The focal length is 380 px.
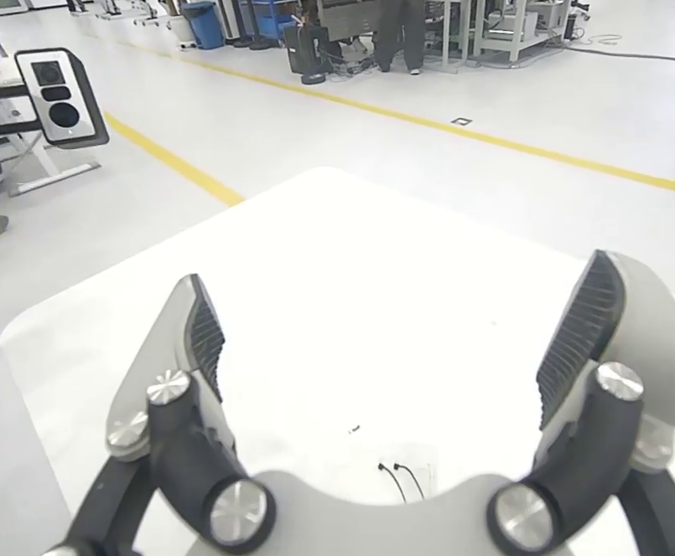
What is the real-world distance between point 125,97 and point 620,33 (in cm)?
523.3

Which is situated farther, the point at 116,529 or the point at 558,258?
the point at 558,258

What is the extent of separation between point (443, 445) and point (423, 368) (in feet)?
0.280

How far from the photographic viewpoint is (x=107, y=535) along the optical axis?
0.247ft

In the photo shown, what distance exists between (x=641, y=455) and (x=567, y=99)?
133.88 inches

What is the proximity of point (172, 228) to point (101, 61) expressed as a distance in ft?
13.388

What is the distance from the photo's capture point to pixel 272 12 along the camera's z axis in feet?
14.289

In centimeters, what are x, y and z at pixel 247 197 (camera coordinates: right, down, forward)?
(-47.4, -45.3, 209.7)

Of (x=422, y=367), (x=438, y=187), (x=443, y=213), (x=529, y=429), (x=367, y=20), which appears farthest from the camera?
(x=367, y=20)

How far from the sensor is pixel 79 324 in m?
0.558

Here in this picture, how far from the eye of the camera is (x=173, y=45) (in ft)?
16.848

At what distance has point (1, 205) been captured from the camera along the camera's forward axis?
234.8cm

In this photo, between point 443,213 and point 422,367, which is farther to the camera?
point 443,213

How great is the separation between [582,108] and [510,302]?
284.6 centimetres

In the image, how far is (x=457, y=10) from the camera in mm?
3401

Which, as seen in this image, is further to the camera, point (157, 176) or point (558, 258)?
point (157, 176)

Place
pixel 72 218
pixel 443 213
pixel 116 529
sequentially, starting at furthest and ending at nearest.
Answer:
pixel 72 218 > pixel 443 213 > pixel 116 529

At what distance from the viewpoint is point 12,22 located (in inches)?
217.53

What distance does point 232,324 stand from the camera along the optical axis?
1.694 ft

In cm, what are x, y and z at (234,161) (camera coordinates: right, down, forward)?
(-64.7, -76.7, 246.5)

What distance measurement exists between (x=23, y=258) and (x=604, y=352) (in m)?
2.355

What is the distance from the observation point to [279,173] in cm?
227.0

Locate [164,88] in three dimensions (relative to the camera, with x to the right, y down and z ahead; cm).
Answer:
(-170.1, -192.6, 386.3)
